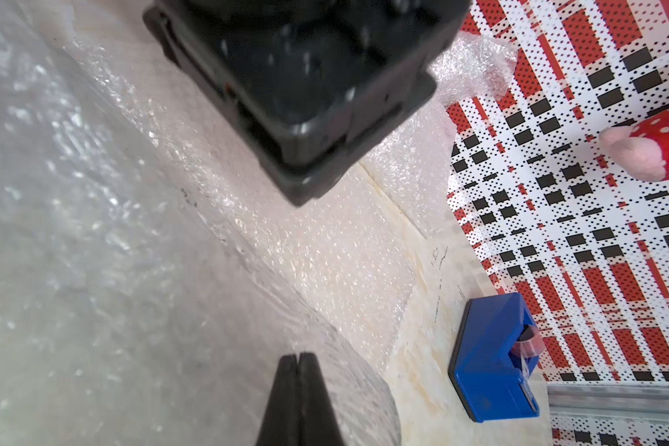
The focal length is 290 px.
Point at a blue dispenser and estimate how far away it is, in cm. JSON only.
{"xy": [490, 383], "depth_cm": 29.8}
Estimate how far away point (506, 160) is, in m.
0.494
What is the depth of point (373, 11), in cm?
7.6
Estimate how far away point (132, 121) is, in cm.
17.8
